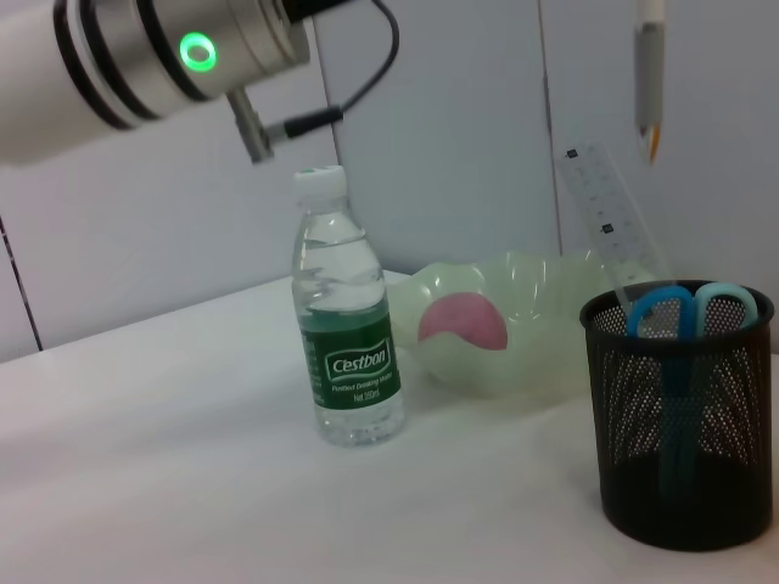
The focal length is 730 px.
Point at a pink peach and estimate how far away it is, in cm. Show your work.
Location: (463, 323)
Edge pixels: (424, 313), (504, 324)
Size in pixels = sqrt((504 - 424)^2 + (324 - 313)^2) = 81 px
True size: about 6.0 cm
Depth = focal length * true size / size in pixels = 730 * 6.0 / 81 = 54.1 cm
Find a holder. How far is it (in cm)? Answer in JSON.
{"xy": [682, 414], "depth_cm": 31.7}
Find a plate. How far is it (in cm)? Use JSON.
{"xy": [536, 285], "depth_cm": 64.9}
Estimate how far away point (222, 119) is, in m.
0.874
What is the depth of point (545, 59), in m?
0.622
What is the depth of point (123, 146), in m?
0.823
